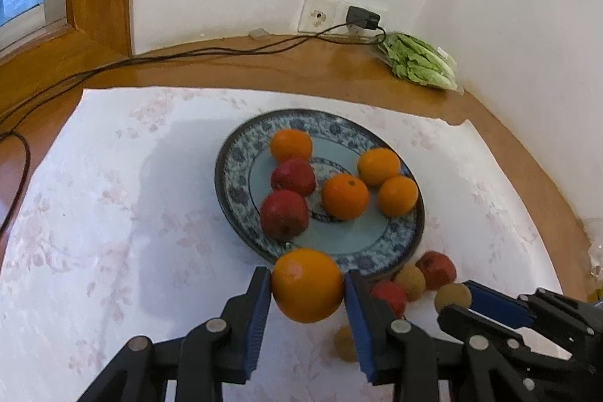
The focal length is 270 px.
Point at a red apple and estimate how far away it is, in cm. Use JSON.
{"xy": [284, 211], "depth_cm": 16.1}
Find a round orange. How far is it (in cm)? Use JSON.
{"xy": [377, 164], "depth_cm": 21.5}
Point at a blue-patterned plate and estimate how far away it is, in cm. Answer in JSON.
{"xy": [375, 244], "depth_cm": 19.9}
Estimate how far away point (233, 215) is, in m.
0.17
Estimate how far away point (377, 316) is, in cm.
8.5
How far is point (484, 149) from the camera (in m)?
0.36
